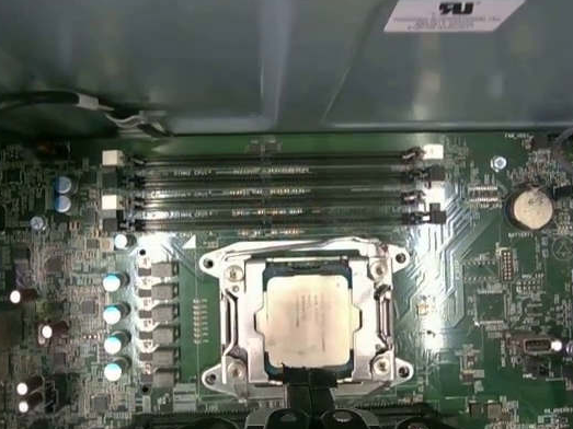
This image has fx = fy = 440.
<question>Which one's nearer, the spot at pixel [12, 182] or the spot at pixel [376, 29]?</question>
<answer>spot at pixel [376, 29]</answer>
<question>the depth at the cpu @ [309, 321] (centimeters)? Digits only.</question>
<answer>20.6</answer>
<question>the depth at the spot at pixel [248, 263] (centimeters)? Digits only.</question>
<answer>20.8</answer>
